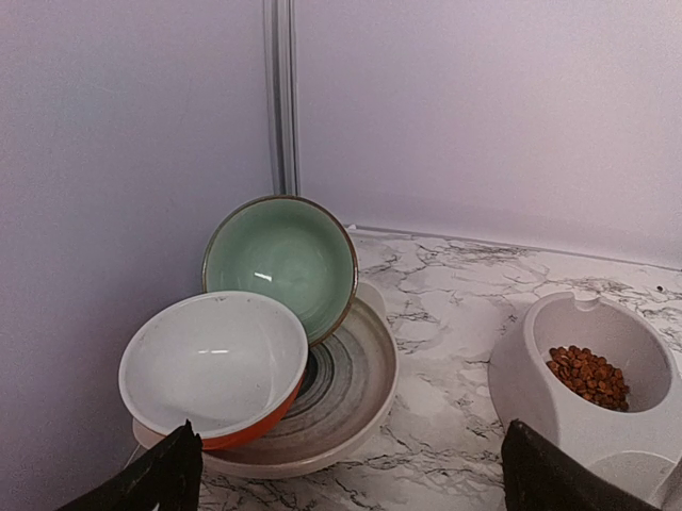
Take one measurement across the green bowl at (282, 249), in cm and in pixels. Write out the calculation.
Real size ≈ 11.6 cm
Edges: (219, 226), (353, 294)
Apparent size = sqrt((353 - 219)^2 + (294 - 226)^2) = 150 px
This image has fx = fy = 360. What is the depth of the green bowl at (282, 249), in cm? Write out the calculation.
Depth = focal length * real size / apparent size = 360 * 11.6 / 150 = 27.8 cm
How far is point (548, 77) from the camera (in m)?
0.349
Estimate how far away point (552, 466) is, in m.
0.064
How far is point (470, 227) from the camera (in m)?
0.470
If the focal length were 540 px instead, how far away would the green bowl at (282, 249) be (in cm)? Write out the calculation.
Depth = focal length * real size / apparent size = 540 * 11.6 / 150 = 41.8 cm
